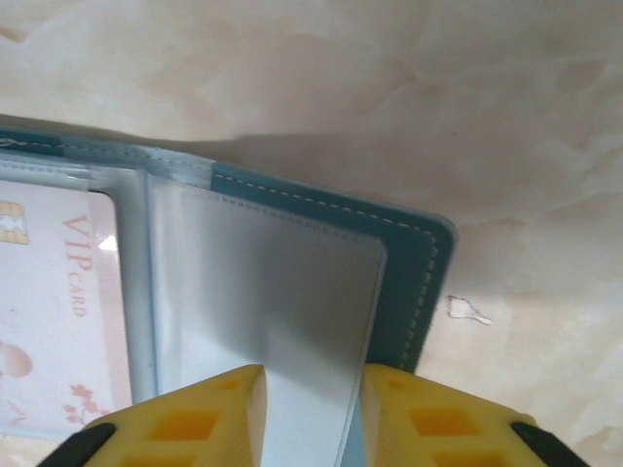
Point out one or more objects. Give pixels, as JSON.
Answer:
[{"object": "clear sleeve", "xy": [283, 293]}]

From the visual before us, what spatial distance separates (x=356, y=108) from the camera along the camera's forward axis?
0.307 feet

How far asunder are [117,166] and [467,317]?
0.11m

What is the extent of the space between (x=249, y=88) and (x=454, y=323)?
89mm

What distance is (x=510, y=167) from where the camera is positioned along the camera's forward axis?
0.10m

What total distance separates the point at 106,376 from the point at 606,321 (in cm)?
15.2

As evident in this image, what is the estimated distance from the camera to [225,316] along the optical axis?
0.10 m

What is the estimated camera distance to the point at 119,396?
4.61 inches

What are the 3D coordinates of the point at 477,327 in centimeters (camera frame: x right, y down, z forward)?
(5.1, 2.8, 11.7)

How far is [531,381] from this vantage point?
12.5 cm

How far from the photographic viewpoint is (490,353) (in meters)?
0.12

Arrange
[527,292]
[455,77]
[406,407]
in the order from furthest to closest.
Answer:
[527,292] → [455,77] → [406,407]

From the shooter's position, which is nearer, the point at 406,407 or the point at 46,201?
the point at 406,407

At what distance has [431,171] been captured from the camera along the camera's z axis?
99 millimetres

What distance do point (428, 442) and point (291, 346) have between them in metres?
0.05

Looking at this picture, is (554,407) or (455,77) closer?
(455,77)

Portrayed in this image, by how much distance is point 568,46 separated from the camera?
0.283 feet

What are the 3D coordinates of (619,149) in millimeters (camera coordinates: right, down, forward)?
(77, -22, 95)
